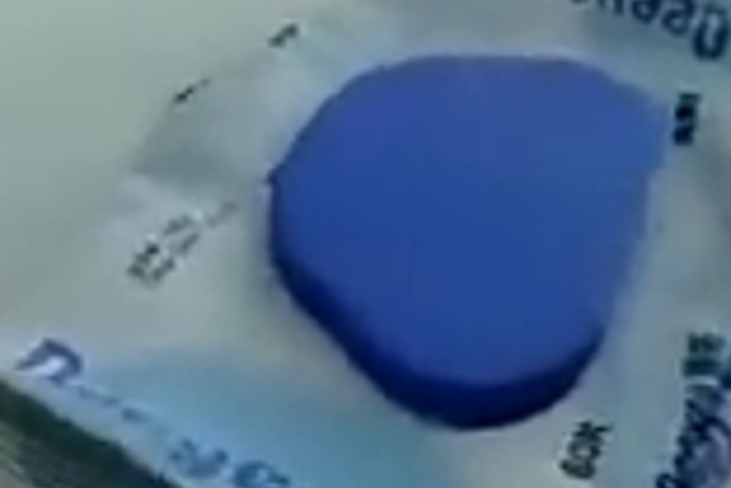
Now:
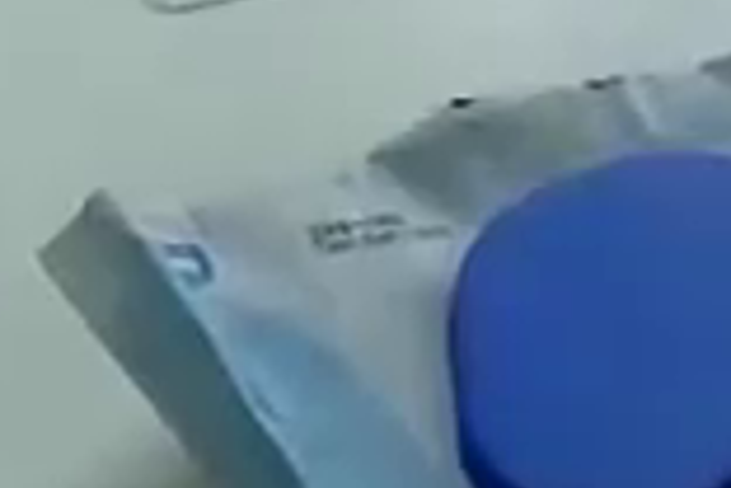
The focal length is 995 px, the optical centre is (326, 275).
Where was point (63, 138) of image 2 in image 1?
out of view
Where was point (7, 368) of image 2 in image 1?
out of view
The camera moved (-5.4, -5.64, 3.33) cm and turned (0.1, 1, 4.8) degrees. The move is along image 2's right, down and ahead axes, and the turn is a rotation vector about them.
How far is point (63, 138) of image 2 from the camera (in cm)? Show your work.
Match in image 1: out of view, so can't triangulate
Depth ~ 26.6 cm
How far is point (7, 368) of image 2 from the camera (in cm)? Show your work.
Match in image 1: out of view, so can't triangulate
Depth ~ 20.5 cm
